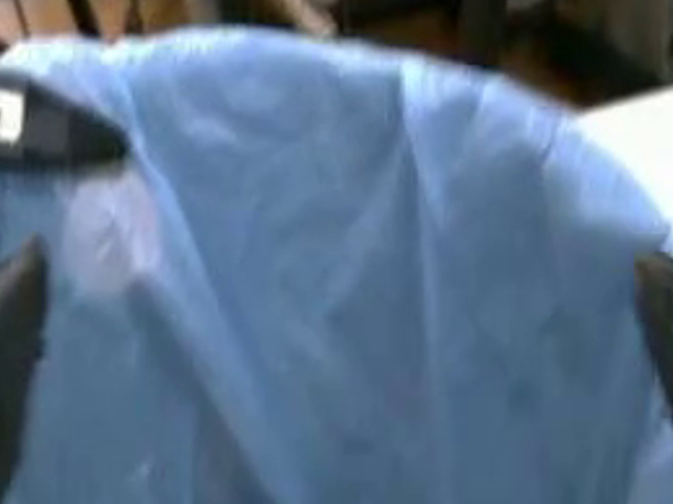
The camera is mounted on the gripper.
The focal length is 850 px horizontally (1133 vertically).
**Question:** What's the distance to the surface at x=255, y=211 from the camera position?
**Answer:** 27.3cm

**Question:** Which has more distance from the camera: the surface at x=401, y=16 or the surface at x=336, y=274?
**Answer:** The surface at x=401, y=16

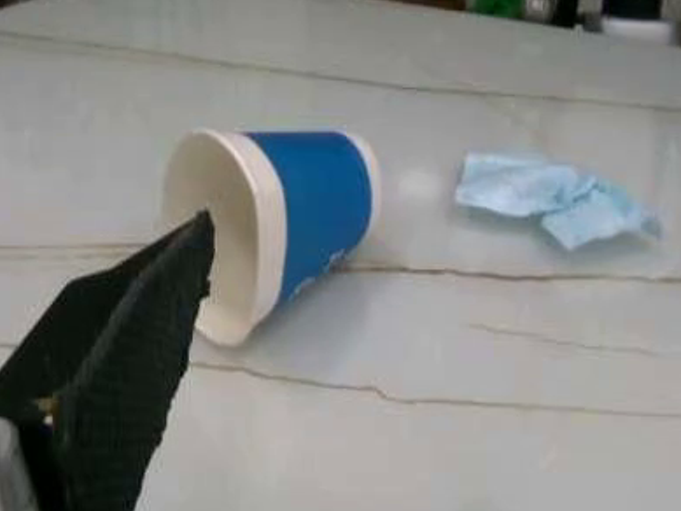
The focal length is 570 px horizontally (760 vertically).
**Question:** What's the distance to the surface at x=340, y=46 from the camera position?
**Answer:** 72.2cm

**Question:** Which has more distance from the camera: the cup at x=272, y=231 or the surface at x=280, y=315?
**Answer:** The surface at x=280, y=315

